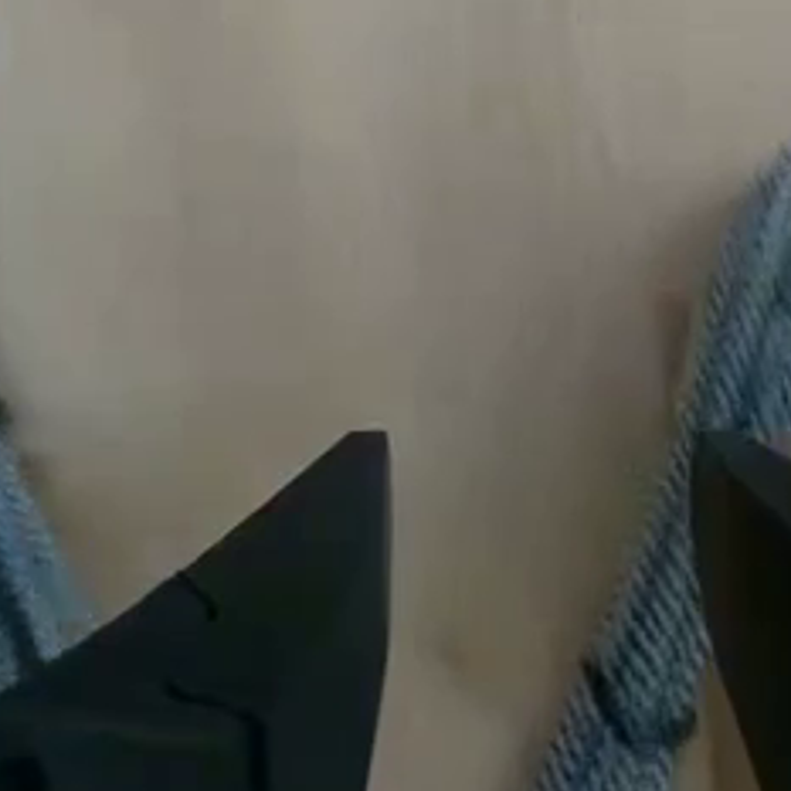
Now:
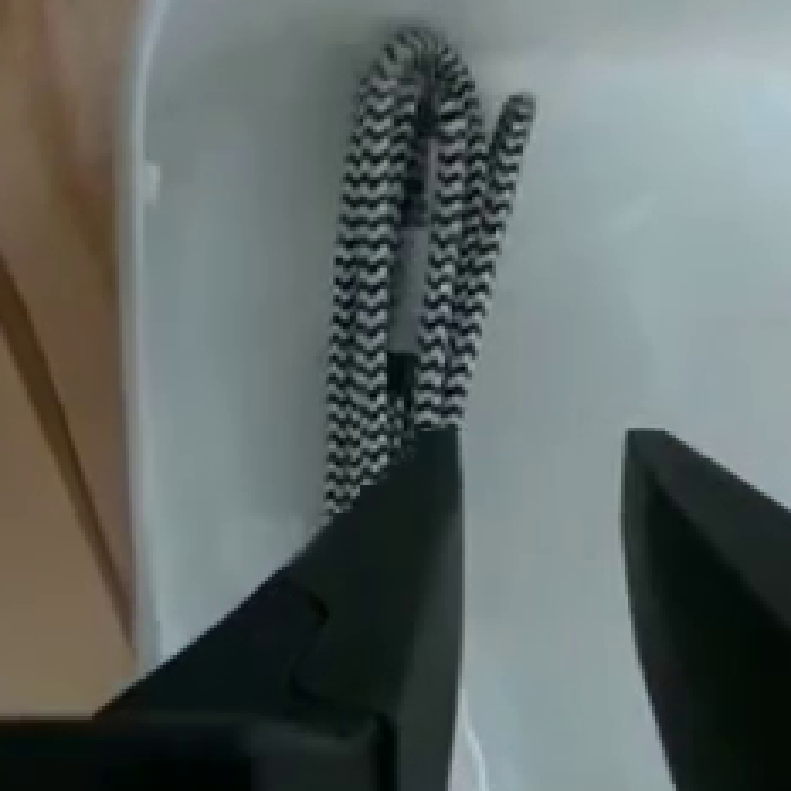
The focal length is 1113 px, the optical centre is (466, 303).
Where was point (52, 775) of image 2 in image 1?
on the gripper
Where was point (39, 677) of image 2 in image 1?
out of view
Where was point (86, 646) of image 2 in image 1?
out of view
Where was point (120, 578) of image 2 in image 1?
out of view
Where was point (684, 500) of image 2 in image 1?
on the gripper
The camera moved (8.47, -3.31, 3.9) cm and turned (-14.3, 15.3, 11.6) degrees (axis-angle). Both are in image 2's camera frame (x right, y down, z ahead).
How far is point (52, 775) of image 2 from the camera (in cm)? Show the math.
In image 1: it moves with the camera, so can't triangulate
Depth by eye ≈ 3.5 cm
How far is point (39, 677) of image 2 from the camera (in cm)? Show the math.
In image 1: out of view, so can't triangulate
Depth by eye ≈ 14.5 cm
